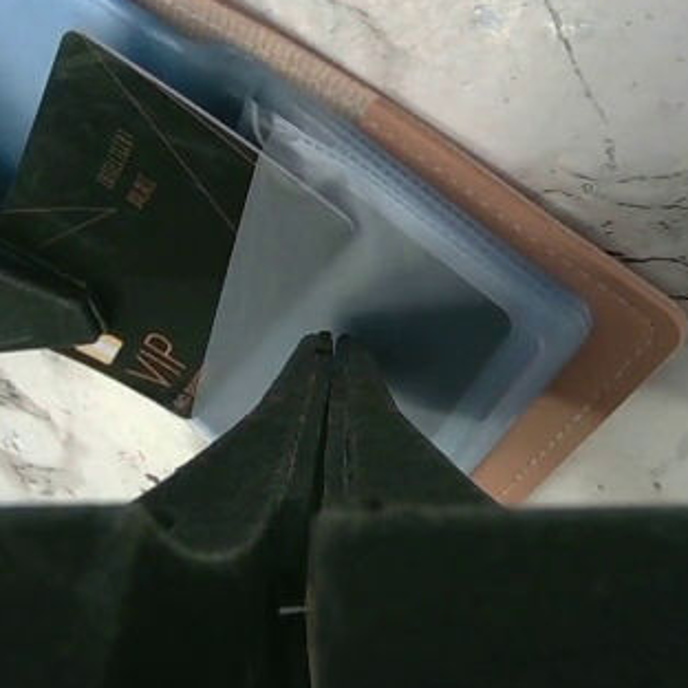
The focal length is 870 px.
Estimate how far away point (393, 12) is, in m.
0.12
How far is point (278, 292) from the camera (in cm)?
15.3
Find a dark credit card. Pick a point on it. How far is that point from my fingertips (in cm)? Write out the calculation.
Where the fingertips would meet: at (341, 357), depth ≈ 14.9 cm
Dark credit card: at (131, 188), depth ≈ 15.0 cm
Forward = object depth - fingertip depth = 15.0 - 14.9 = 0.1 cm
Right of the fingertips ≈ -3.7 cm
Down from the fingertips ≈ -2.9 cm
Straight-line distance = sqrt(forward^2 + right^2 + down^2) = sqrt(0.1^2 + (-3.7)^2 + (-2.9)^2) = 4.7 cm
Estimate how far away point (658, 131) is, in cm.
11.5
